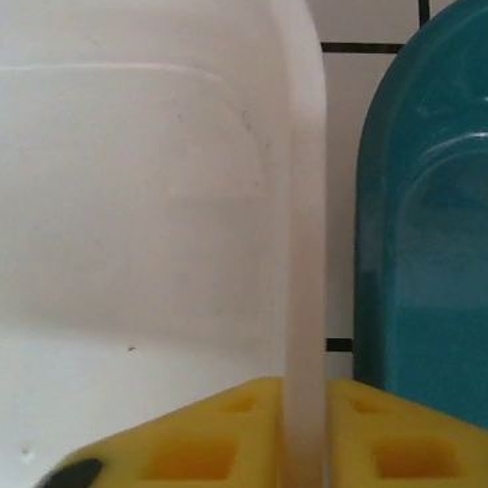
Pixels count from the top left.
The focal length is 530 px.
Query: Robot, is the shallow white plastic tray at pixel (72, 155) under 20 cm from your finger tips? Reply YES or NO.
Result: YES.
